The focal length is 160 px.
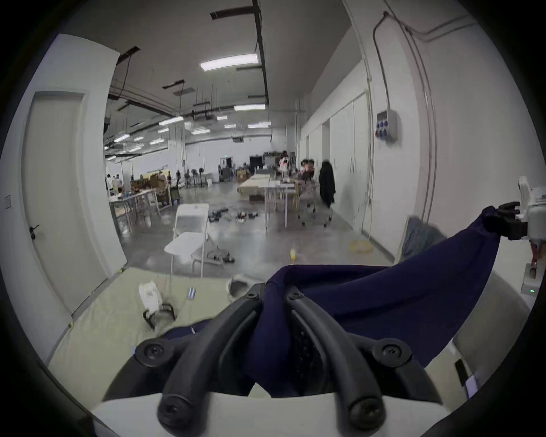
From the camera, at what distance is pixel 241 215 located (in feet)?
11.195

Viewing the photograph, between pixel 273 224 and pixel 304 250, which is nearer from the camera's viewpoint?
pixel 304 250

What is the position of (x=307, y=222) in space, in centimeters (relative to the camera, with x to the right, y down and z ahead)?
(65.7, 5.9, 305.3)

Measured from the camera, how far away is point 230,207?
13.568 feet

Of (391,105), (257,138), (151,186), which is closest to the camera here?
(391,105)

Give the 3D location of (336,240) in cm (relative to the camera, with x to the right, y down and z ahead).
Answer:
(95.7, 31.8, 231.6)

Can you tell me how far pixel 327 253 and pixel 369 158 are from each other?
1521 millimetres

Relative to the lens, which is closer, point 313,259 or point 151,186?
point 313,259

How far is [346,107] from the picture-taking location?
2418 millimetres

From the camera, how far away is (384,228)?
5.873 ft

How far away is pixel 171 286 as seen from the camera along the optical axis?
78.4cm

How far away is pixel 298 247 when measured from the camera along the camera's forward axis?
85.48 inches

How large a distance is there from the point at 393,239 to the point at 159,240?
363.6 cm

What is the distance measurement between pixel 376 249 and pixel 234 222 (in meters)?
2.521

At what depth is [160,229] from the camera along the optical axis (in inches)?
115.24

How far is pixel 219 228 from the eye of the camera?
9.408 ft

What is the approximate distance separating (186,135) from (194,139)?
0.443 m

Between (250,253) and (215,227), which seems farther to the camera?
(215,227)

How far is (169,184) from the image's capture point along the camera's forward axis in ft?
14.490

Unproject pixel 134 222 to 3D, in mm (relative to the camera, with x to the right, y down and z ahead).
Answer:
(-3769, 76, 3340)

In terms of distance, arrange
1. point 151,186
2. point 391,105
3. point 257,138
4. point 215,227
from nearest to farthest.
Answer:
point 391,105, point 215,227, point 151,186, point 257,138

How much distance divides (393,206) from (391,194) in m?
0.160

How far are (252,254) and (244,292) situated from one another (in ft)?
4.454
